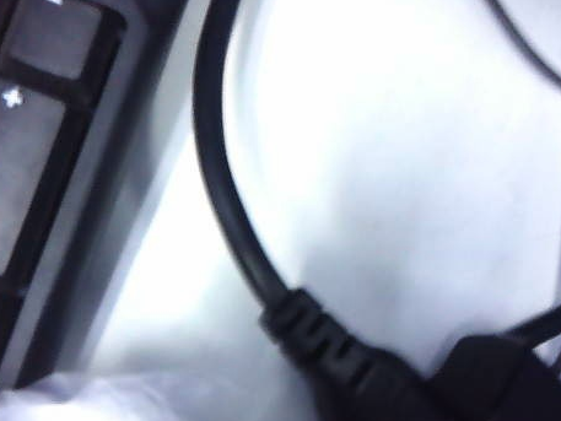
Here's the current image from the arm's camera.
- depth check: pixel [52, 192] vs pixel [181, 192], which is farther
(A) pixel [181, 192]
(B) pixel [52, 192]
- A
- Distance from camera to pixel [158, 167]: does it exceed 7.9 cm?
(A) No
(B) Yes
- B
- Of the two, pixel [473, 275] and pixel [516, 393], which is closest to the camera?
(A) pixel [516, 393]
(B) pixel [473, 275]
- A
- In this image, is pixel [460, 65] over 30 cm away from the camera?
(A) Yes
(B) No
- B
- Pixel [11, 131]: less than 4 cm from camera?
(A) Yes
(B) No
- B
- Straight-line distance, pixel [516, 393] to pixel [460, 65]?
(A) 6 cm
(B) 10 cm
(C) 4 cm
- B
